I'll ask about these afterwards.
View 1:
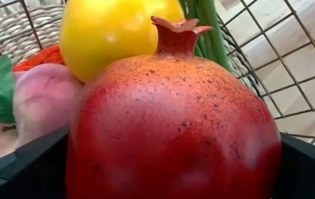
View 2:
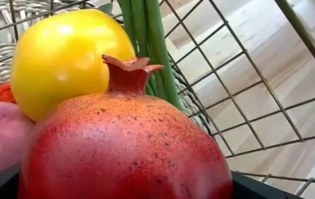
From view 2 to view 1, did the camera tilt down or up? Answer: down
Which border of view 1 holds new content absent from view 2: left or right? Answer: left
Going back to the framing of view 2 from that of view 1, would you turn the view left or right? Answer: right
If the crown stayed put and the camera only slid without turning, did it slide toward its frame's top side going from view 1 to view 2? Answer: yes
